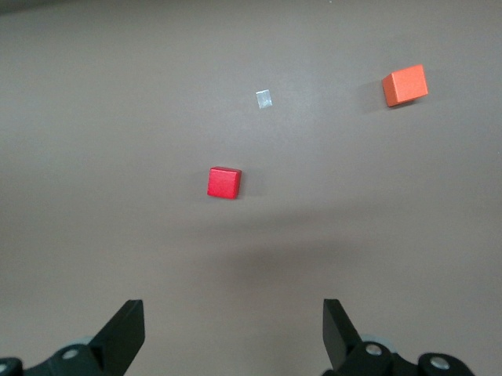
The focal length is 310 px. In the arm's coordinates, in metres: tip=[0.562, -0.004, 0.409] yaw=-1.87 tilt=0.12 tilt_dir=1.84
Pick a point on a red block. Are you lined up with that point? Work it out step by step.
Red block: at (223, 183)
Going straight down, the gripper lands at: (271, 190)
Error right in the image ≈ -0.080 m
Error up in the image ≈ 0.019 m
Image right, in the arm's axes = (cos(yaw), sin(yaw)) = (cos(-1.87), sin(-1.87)) = (-0.295, -0.956)
Image up, in the arm's axes = (-sin(yaw), cos(yaw)) = (0.956, -0.295)
Move = error right × image right + error up × image up = -0.080 × (-0.295, -0.956) + 0.019 × (0.956, -0.295) = (0.042, 0.071) m
Goal = tip + move = (0.562, -0.004) + (0.042, 0.071) = (0.604, 0.067) m
Length of the move = √(0.042² + 0.071²) = 0.082 m
Lined up (within 0.02 m)? 0.082 ≥ 0.02, so no
